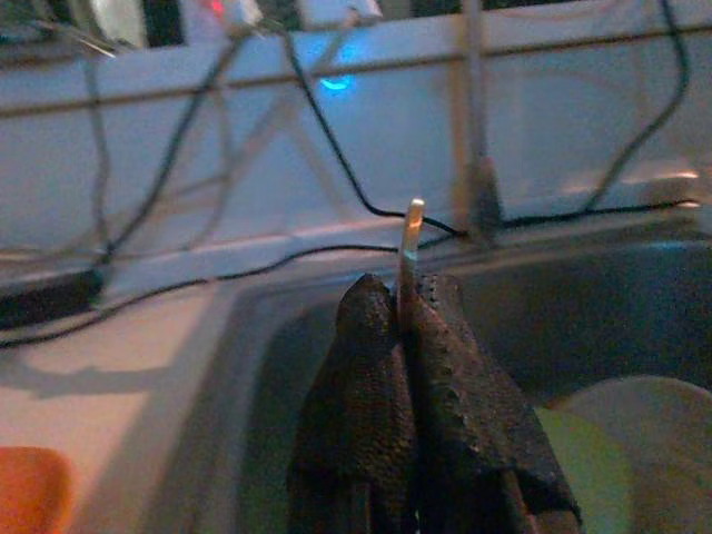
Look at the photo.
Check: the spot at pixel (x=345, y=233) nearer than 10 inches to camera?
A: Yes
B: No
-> B: No
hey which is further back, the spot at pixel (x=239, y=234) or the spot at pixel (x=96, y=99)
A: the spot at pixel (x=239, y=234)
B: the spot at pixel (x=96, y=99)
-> A: the spot at pixel (x=239, y=234)
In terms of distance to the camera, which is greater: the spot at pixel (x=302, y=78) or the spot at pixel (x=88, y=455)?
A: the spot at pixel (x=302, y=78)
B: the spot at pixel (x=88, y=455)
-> A: the spot at pixel (x=302, y=78)
